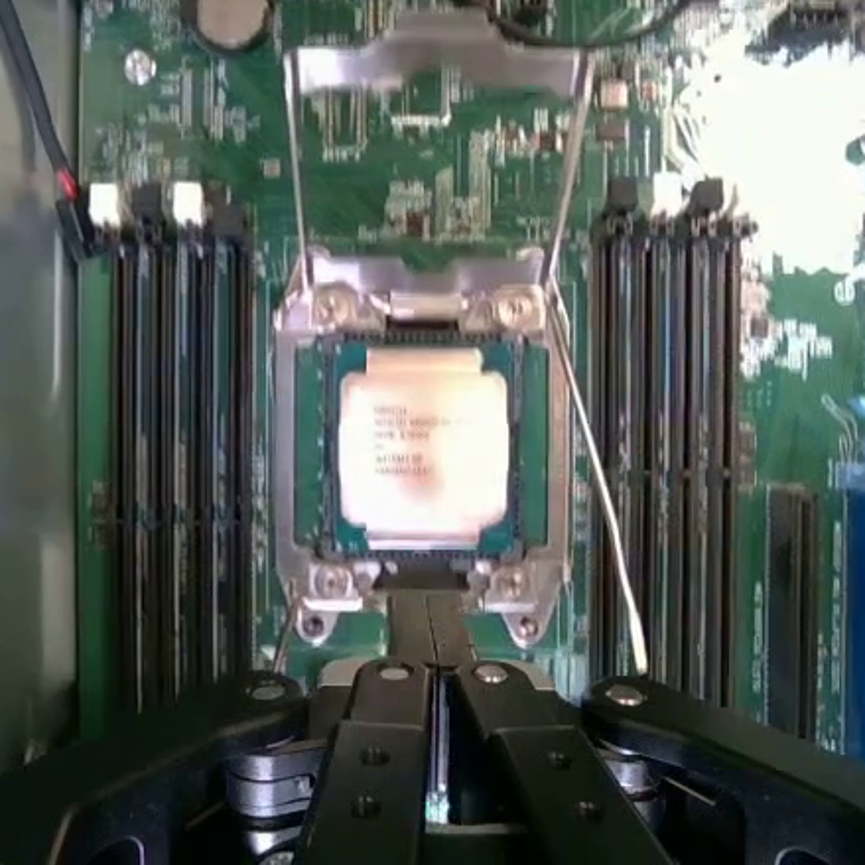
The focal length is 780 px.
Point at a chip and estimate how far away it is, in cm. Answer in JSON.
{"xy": [422, 456], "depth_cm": 19.4}
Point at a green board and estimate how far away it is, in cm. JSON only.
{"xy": [783, 414], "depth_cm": 20.2}
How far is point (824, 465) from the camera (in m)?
0.20
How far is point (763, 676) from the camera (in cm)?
20.2
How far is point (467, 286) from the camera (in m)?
0.19
